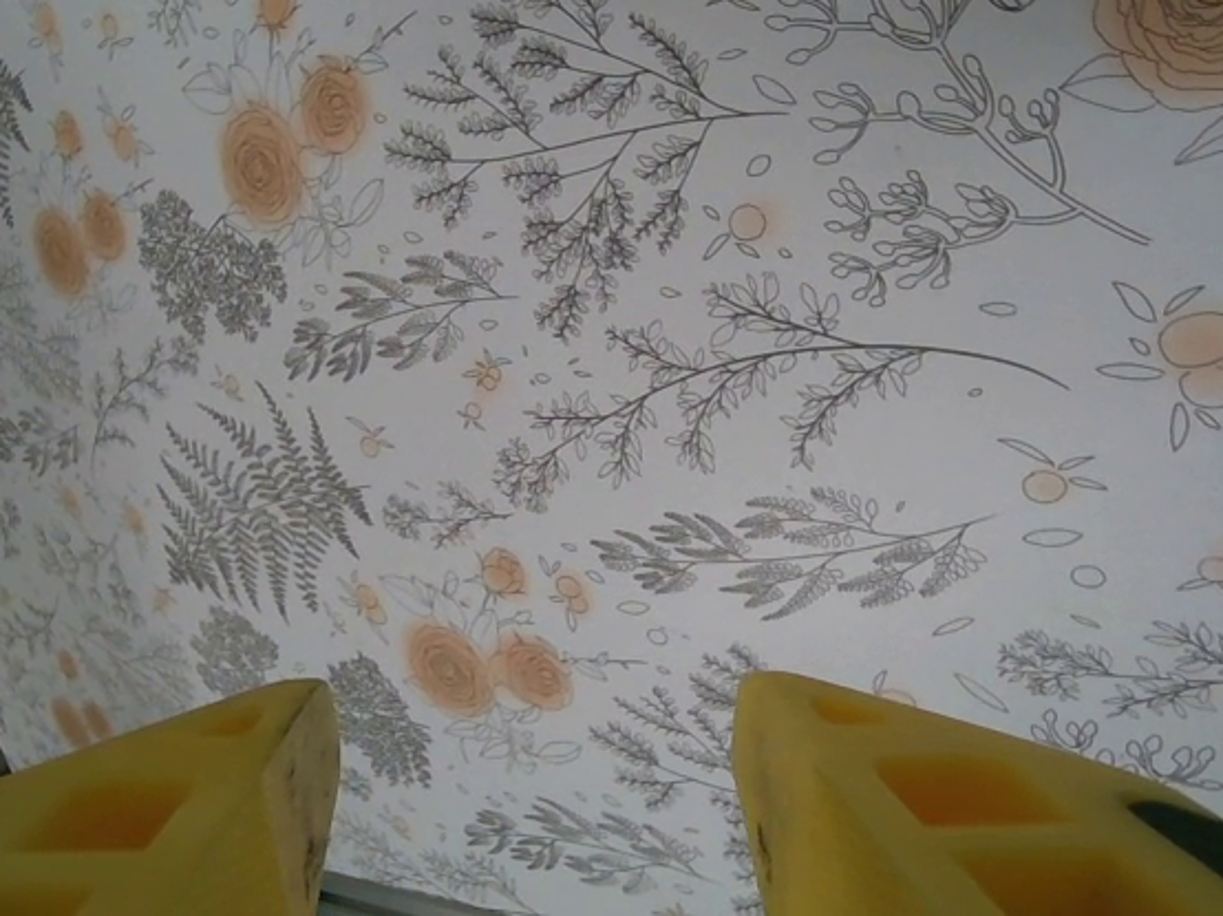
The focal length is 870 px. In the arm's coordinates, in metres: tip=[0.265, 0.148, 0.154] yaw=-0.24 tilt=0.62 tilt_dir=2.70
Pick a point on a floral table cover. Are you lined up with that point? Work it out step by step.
Floral table cover: pixel (526, 299)
Going straight down, the gripper lands at: (869, 374)
Offset right in the image ≈ -0.097 m
Offset up in the image ≈ 0.008 m
Image right, in the arm's axes = (cos(yaw), sin(yaw)) = (cos(-0.24), sin(-0.24)) = (0.971, -0.238)
Image up, in the arm's axes = (-sin(yaw), cos(yaw)) = (0.238, 0.971)
Move = offset right × image right + offset up × image up = -0.097 × (0.971, -0.238) + 0.008 × (0.238, 0.971) = (-0.092, 0.031) m
New position = tip + move = (0.265, 0.148) + (-0.092, 0.031) = (0.173, 0.179) m
Distance to move = √((-0.092)² + 0.031²) = 0.097 m
Lined up (within 0.02 m)? 0.097 ≥ 0.02, so no
